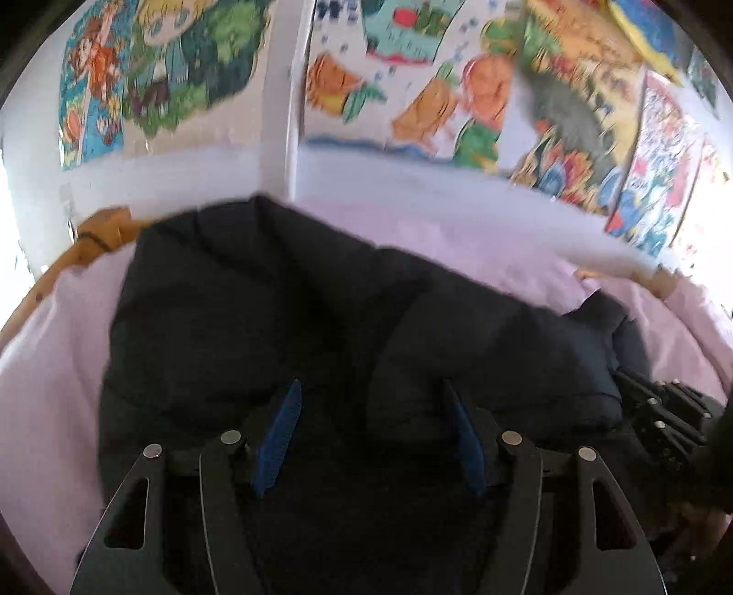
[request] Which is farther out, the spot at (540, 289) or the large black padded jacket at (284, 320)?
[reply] the spot at (540, 289)
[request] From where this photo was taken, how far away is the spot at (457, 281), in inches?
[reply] about 6.0 inches
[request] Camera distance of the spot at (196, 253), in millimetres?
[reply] about 150 millimetres
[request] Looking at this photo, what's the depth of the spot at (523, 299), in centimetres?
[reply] about 29.0 centimetres
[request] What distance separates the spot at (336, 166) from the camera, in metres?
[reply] about 0.331 metres
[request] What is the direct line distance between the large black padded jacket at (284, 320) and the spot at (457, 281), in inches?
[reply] about 3.8 inches
